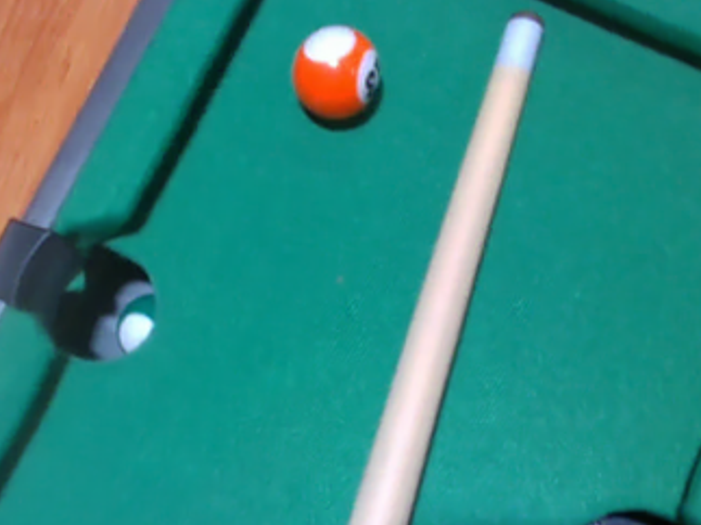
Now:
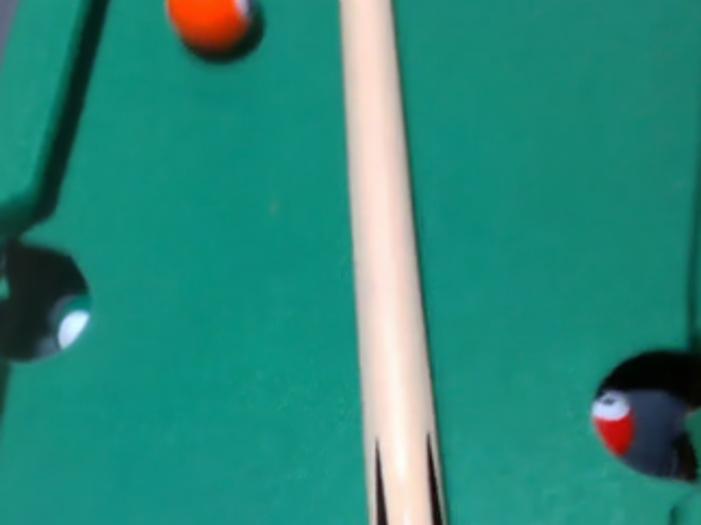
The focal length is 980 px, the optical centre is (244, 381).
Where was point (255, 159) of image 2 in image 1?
[336, 228]
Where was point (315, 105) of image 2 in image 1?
[407, 191]
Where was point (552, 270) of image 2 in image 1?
[573, 411]
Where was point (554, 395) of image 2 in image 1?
out of view
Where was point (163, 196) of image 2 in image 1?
[244, 240]
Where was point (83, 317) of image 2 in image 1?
[147, 326]
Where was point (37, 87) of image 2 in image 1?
[156, 114]
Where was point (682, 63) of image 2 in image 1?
out of view
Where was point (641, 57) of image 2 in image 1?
out of view
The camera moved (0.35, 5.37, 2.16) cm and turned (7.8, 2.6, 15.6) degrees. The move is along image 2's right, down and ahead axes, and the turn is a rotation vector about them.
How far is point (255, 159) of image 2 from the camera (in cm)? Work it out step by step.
In image 1: (336, 228)
Lens distortion: small
With the camera's turn undone = (336, 228) rotated by (-7.8, -2.6, -15.6) degrees = (265, 348)
Parallax in y = 348 - 159 = 189 px
Pixels from centre = 348 - 381 = -33 px
Depth = (focal length * move down - pixels from centre * move ahead) / parallax = (980 * 5.37 - (-33) * 2.16) / 189 = (5262.6 - (-71.28)) / 189 = 5333.88 / 189 = 28.2 cm
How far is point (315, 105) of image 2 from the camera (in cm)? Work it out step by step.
In image 1: (407, 191)
Lens distortion: small
With the camera's turn undone = (407, 191) rotated by (-7.8, -2.6, -15.6) degrees = (322, 296)
Parallax in y = 296 - 105 = 191 px
Pixels from centre = 296 - 381 = -85 px
Depth = (focal length * move down - pixels from centre * move ahead) / parallax = (980 * 5.37 - (-85) * 2.16) / 191 = (5262.6 - (-183.6)) / 191 = 5446.2 / 191 = 28.5 cm
